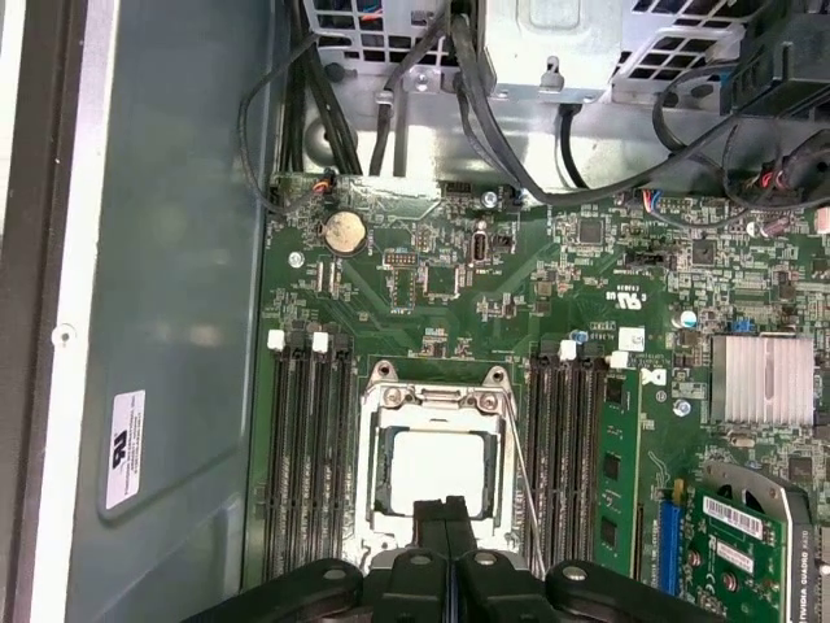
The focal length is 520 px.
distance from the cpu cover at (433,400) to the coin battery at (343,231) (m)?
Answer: 0.092 metres.
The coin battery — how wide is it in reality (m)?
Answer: 0.021 metres.
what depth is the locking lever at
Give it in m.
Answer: 0.244 metres.
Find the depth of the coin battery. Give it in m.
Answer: 0.250 metres.
